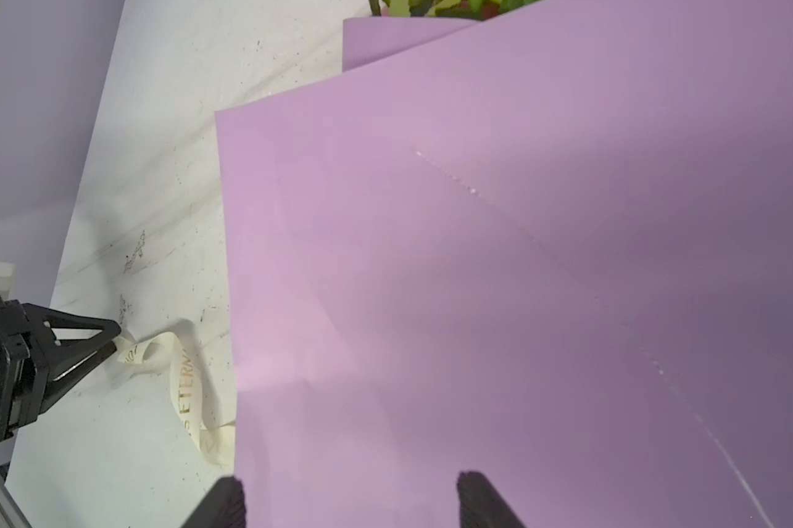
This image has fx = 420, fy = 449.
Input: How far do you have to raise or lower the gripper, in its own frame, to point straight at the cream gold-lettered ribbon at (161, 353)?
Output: Down: 146mm
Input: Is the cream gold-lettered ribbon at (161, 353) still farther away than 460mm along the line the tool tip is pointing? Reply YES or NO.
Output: NO
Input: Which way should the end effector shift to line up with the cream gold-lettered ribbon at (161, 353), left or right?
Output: Left
